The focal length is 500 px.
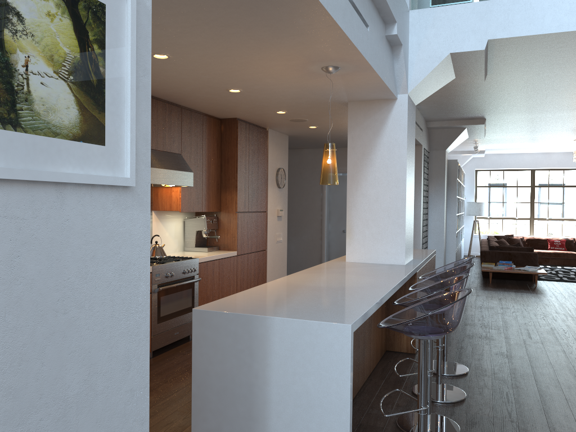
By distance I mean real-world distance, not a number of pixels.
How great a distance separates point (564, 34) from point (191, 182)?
150 inches

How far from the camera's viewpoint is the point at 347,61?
145 inches

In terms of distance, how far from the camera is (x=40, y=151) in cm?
97

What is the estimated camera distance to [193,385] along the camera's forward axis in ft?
9.07

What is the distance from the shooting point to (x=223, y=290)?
5.83 m

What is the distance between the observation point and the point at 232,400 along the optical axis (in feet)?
8.78

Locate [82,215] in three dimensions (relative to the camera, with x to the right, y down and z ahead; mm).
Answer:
(-448, -2, 1090)

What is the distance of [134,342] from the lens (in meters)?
1.26

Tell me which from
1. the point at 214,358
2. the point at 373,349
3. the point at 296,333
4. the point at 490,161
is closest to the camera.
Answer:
the point at 296,333

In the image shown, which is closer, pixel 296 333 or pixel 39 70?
pixel 39 70

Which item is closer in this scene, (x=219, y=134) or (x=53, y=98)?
(x=53, y=98)

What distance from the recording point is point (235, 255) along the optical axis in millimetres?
6150

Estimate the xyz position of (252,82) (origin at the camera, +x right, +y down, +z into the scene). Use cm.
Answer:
(-31, -116, 433)

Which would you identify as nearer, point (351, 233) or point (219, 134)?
point (351, 233)

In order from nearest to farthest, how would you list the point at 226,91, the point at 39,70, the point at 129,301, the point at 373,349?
1. the point at 39,70
2. the point at 129,301
3. the point at 373,349
4. the point at 226,91

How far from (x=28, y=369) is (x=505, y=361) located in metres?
4.60

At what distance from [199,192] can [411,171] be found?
2378mm

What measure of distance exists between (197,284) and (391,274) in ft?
7.03

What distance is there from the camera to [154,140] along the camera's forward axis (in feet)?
16.2

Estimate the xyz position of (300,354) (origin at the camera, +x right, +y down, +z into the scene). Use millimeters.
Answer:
(64, 700, 2529)

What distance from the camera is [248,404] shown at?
264 cm

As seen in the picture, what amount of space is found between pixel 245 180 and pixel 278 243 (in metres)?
1.42

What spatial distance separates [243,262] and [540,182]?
11.4m
